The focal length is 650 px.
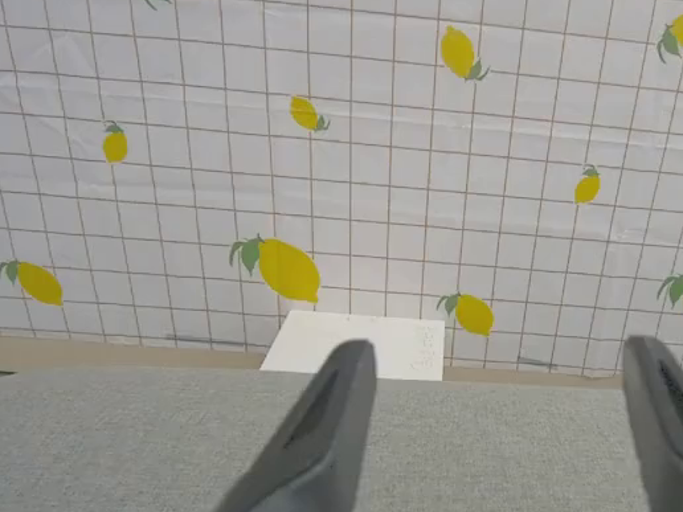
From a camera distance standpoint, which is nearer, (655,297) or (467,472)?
(467,472)

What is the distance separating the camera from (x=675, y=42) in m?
0.733

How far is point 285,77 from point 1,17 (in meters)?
0.328

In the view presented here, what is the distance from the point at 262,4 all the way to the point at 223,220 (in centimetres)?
27.5

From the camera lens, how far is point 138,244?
948 millimetres

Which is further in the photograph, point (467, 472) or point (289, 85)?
point (289, 85)

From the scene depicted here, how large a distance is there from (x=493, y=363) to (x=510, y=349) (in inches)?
1.32

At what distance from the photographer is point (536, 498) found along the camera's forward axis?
294 mm

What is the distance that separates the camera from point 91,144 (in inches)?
35.42

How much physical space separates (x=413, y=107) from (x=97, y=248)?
47.3 centimetres

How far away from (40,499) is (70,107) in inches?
25.86

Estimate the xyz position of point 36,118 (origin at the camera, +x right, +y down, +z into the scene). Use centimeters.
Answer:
(-36.8, -16.7, 89.7)

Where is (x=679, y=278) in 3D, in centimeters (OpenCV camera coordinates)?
(46.8, 2.7, 83.8)

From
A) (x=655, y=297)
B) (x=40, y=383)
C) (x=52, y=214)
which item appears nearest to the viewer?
(x=40, y=383)

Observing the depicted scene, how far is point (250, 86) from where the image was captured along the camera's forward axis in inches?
32.94

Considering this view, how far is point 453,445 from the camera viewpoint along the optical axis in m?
0.341

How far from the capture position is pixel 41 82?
34.46 inches

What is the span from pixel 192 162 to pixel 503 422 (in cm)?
63.1

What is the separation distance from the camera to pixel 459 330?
0.924 m

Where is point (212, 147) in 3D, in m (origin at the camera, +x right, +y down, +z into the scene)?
(-0.157, -0.135, 0.875)

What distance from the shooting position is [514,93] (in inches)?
30.95

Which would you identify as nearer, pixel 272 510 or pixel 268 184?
pixel 272 510

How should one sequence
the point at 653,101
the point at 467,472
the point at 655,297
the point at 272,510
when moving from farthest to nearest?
the point at 655,297 → the point at 653,101 → the point at 467,472 → the point at 272,510
